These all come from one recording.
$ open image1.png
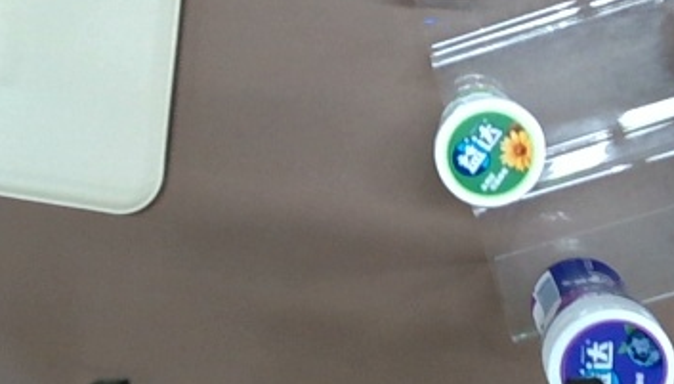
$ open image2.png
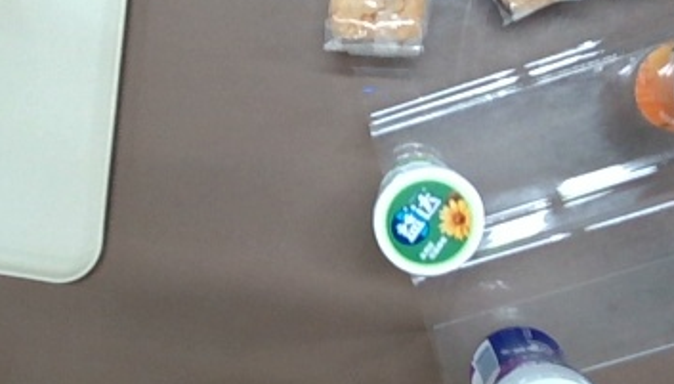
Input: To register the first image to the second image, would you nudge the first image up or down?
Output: down
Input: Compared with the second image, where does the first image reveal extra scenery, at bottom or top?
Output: bottom
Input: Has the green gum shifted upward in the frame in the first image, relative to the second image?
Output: yes
